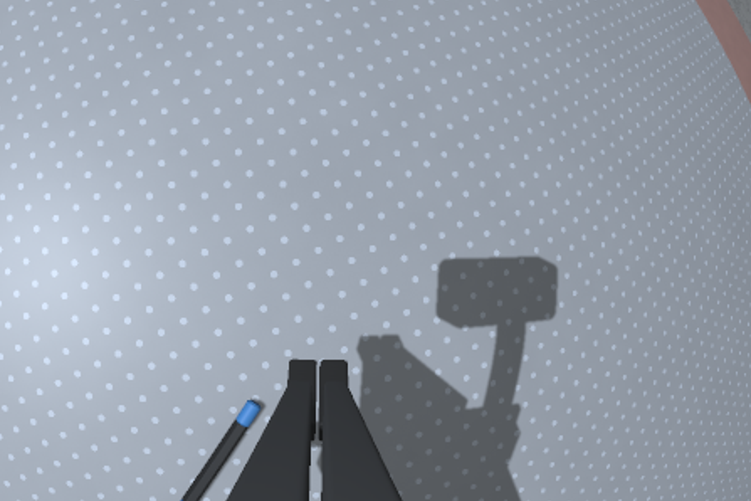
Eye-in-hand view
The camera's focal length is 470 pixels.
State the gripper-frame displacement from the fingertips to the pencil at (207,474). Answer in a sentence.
The displacement from the fingertips to the pencil at (207,474) in the end-effector frame is 5 cm to the left, 9 cm down and 1 cm forward.

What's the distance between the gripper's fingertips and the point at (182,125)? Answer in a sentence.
From the end effector fingertips to the point at (182,125) it is 14 cm.

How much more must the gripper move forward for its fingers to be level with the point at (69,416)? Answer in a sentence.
Only counting the approach direction, the point at (69,416) is forward of the fingertip plane by 2 cm.

